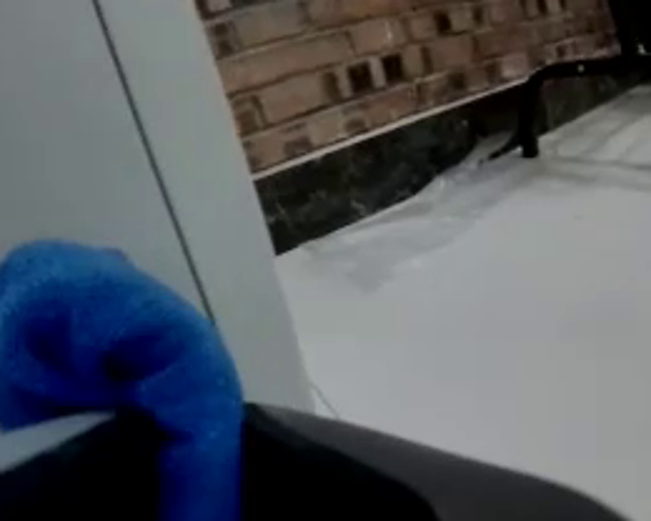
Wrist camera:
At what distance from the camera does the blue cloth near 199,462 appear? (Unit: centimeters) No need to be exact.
about 9 centimeters

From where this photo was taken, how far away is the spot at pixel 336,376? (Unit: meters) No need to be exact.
about 0.36 meters

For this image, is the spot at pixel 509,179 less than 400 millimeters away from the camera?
nope

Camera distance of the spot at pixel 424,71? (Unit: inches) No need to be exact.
about 26 inches

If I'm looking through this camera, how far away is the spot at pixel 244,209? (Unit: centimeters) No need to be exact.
about 13 centimeters

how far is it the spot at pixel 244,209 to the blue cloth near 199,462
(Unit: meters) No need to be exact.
about 0.08 meters

